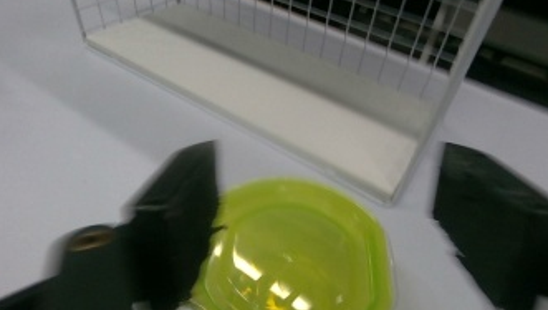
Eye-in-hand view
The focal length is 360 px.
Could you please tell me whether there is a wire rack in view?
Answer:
Yes, there is a white wire rack in view.
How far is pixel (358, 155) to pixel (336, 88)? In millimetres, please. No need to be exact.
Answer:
104
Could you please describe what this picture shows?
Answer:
A shiny yellow-green plastic object sits on a white surface between dark gripper fingers, with a white wire rack behind it.
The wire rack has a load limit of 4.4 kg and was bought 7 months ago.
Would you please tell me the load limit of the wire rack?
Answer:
4.4 kg
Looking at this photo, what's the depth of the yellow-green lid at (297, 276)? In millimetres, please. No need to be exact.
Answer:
183
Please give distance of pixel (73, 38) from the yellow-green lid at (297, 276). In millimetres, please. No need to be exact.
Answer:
428
